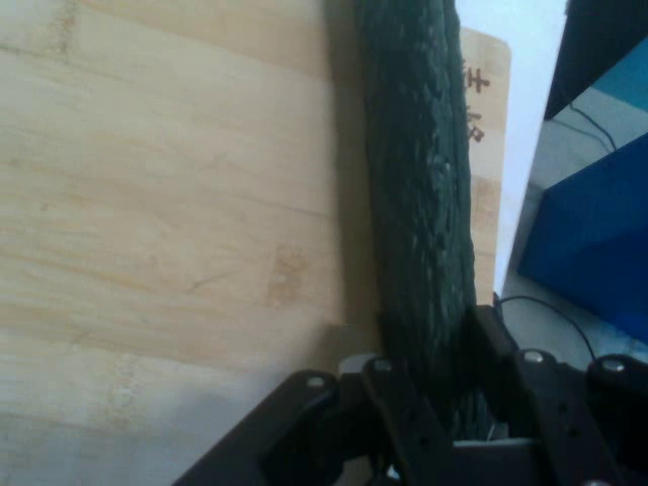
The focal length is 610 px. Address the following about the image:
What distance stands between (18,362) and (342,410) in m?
0.114

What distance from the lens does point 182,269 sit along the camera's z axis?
0.212 m

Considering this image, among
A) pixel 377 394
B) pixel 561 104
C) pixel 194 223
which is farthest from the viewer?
pixel 561 104

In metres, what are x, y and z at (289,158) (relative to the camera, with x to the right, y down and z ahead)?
(-0.014, -0.032, 0.233)

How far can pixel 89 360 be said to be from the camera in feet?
0.646

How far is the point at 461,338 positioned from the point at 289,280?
0.069m

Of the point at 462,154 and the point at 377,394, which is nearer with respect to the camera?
the point at 377,394

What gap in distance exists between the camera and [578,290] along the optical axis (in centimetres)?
91.3

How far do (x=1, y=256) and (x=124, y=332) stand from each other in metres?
0.045

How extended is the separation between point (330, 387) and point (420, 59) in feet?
0.381

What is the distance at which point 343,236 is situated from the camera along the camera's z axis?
0.231 metres

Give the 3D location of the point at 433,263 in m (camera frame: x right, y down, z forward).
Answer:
(0.033, 0.006, 0.185)

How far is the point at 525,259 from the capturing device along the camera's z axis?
94.7 cm

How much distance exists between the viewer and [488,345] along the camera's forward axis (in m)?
0.157

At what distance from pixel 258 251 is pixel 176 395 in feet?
0.185

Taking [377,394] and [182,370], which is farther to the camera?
[182,370]

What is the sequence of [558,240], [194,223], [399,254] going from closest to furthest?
[399,254] < [194,223] < [558,240]

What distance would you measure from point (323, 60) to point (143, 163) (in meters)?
0.084

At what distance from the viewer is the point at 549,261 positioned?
878mm

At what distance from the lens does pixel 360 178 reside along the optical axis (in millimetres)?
239

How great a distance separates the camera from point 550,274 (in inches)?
35.84

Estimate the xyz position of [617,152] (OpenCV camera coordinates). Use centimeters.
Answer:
(39.4, -12.1, 83.4)

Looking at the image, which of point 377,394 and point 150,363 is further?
point 150,363
